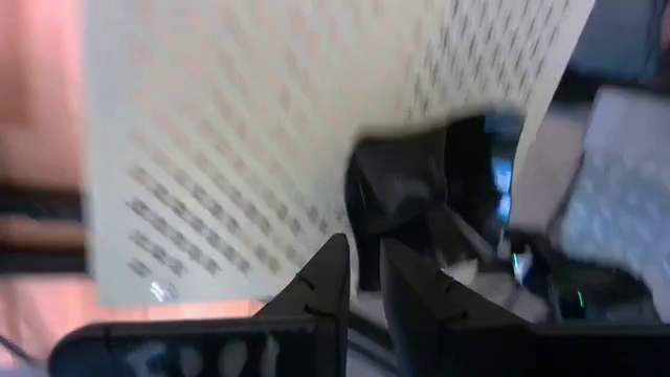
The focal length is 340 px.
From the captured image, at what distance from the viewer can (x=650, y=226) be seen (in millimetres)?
1537

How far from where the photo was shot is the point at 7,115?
0.237 m

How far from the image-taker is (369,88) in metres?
0.155

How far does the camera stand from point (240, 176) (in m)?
0.153

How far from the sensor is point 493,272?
0.456 meters

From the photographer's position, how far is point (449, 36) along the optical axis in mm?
157

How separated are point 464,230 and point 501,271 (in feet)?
1.136

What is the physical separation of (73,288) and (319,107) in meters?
0.287

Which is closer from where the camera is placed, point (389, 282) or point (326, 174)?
point (389, 282)

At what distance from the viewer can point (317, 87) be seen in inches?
5.77

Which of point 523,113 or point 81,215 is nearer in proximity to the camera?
point 523,113

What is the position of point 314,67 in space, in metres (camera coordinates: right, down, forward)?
(-0.010, -0.052, 0.143)

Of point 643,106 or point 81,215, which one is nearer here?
point 81,215

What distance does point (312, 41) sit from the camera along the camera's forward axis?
0.453 ft

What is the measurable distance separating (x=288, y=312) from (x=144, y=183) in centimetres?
11.1

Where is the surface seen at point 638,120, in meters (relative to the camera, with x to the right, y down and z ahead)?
(0.504, -0.119, 0.563)
